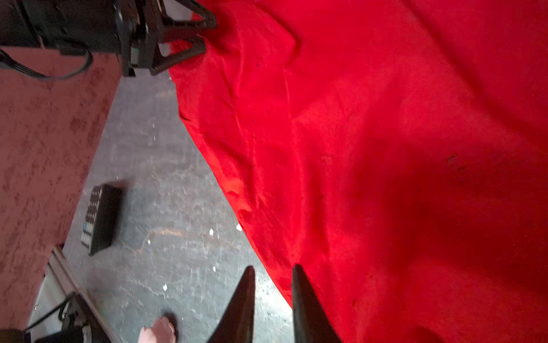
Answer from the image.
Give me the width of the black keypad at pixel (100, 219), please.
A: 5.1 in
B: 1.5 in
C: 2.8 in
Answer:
C: 2.8 in
